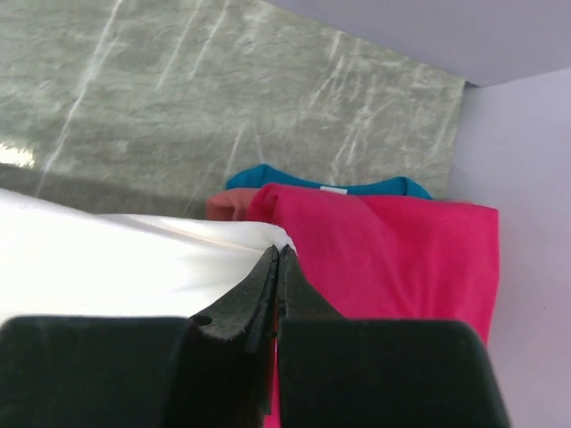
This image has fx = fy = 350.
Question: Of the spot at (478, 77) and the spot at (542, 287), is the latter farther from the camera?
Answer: no

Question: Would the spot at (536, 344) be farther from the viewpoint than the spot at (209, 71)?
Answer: yes

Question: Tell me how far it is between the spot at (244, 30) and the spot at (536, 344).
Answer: Best guess: 38 cm.

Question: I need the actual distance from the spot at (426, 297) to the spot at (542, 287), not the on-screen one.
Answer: They're about 12 cm apart.

